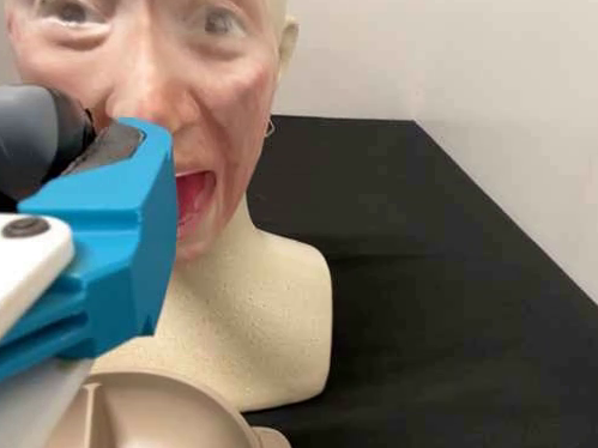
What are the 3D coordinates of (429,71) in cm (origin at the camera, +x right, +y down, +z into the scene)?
(22.1, -25.9, 86.5)

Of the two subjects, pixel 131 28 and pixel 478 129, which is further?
pixel 478 129

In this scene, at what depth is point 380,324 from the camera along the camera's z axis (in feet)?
1.406

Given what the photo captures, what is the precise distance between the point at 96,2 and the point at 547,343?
0.392 metres

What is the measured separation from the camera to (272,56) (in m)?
0.233

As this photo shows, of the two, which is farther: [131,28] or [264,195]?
[264,195]

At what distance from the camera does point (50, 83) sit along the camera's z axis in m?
0.211

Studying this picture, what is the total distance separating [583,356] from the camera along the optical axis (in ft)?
1.308

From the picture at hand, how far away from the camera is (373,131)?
0.871m

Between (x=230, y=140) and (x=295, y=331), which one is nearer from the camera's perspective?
(x=230, y=140)

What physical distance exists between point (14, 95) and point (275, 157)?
0.664 meters

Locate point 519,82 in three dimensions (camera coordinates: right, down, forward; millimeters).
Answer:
(255, -164, 585)

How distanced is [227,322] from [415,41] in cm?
70.6

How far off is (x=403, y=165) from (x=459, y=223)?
0.579 ft

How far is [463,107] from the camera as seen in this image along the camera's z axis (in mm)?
733

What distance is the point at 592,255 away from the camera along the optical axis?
1.514 ft

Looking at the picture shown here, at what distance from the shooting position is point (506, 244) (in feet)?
1.798

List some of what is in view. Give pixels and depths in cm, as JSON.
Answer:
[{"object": "grey-handled spoon", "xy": [19, 134], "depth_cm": 9.3}]
